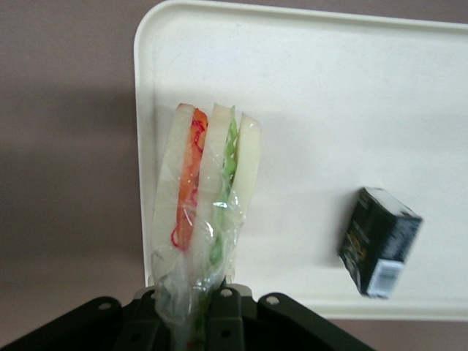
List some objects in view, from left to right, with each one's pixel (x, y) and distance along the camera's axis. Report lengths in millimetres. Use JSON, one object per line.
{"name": "white tray", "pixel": [342, 104], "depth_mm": 231}
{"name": "small black box", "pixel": [382, 230], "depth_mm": 218}

